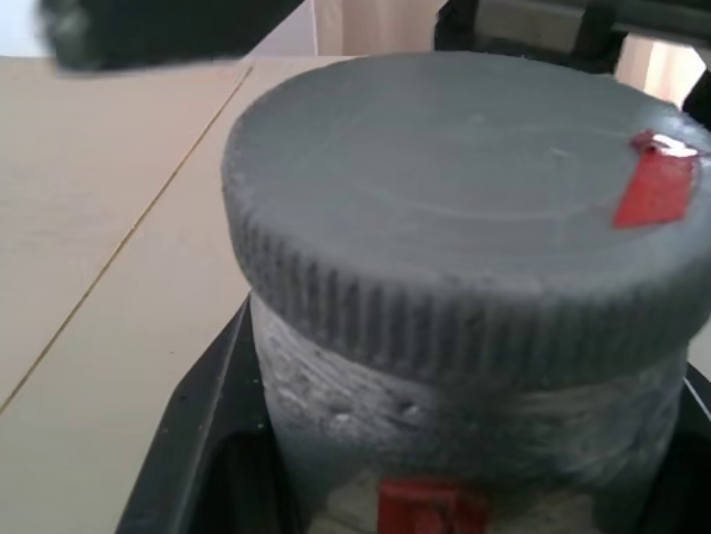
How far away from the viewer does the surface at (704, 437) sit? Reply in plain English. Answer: Maybe 6.1 cm.
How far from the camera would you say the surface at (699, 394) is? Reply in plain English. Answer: Around 6.6 cm.
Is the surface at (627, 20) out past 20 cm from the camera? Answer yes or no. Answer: No
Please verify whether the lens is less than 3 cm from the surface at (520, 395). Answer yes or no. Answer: No
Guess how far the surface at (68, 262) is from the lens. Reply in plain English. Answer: Maybe 37.2 cm.
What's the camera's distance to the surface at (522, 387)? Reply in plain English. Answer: Somewhere near 5.3 cm.
